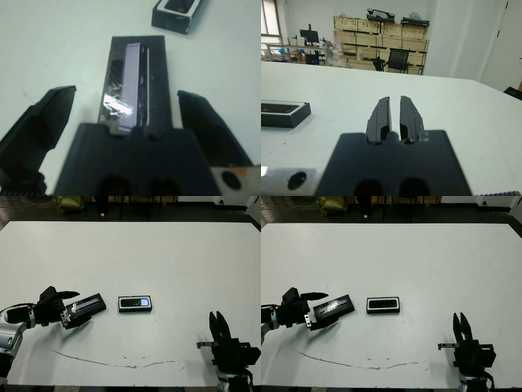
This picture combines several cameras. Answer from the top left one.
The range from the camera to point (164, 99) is 10 centimeters.
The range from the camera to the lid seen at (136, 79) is 11 centimeters.
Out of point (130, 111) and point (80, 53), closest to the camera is point (130, 111).
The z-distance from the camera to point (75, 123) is 12 centimeters.
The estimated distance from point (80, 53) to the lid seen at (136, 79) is 10 centimeters.
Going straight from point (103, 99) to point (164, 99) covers 5 centimeters.
